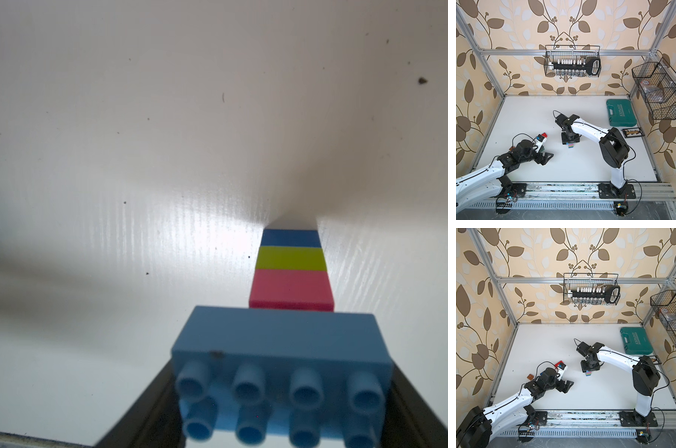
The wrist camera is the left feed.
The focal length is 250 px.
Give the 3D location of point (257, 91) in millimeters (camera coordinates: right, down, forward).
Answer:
(17, -59, 118)

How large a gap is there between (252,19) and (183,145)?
0.203 ft

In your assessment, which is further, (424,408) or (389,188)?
(389,188)

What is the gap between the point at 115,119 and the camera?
136mm

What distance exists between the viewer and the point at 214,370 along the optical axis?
77mm

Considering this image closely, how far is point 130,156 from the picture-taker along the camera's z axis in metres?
0.142

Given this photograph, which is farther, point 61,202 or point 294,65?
point 61,202

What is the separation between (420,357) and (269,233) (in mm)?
140

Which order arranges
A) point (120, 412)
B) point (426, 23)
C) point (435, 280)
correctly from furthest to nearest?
point (120, 412) → point (435, 280) → point (426, 23)

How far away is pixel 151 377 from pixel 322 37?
0.230m

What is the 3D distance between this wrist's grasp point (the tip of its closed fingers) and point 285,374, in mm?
23

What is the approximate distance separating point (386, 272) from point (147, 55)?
0.166 m

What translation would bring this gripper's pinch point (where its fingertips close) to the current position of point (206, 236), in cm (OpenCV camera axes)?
(-2.9, -4.3, 5.8)

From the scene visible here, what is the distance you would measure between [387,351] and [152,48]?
146 mm

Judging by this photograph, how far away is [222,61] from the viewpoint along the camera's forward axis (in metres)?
0.117

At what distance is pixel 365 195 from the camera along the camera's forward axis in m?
0.124

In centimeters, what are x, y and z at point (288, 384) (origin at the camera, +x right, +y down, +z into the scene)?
(1.9, 4.5, 7.3)

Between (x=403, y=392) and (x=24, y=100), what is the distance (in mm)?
195

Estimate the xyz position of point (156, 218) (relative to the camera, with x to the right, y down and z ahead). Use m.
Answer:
(-0.036, -0.003, 0.153)

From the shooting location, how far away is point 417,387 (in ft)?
0.534

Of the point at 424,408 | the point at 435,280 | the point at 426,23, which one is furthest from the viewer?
the point at 435,280

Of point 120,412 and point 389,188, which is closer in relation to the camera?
point 389,188

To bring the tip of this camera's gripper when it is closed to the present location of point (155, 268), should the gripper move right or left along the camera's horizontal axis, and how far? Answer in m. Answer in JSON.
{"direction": "left", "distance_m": 0.060}

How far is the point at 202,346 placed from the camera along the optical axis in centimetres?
7.6

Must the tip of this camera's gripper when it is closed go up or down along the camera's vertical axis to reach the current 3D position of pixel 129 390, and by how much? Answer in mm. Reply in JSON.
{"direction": "down", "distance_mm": 70}

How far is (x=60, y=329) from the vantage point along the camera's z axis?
0.199 meters

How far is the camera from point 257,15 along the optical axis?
107mm
